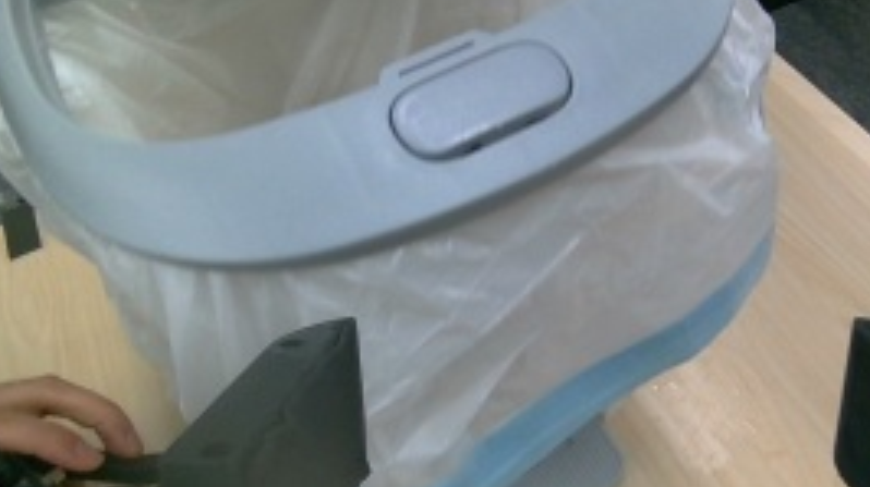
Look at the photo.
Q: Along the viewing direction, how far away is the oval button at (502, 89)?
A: around 6 in
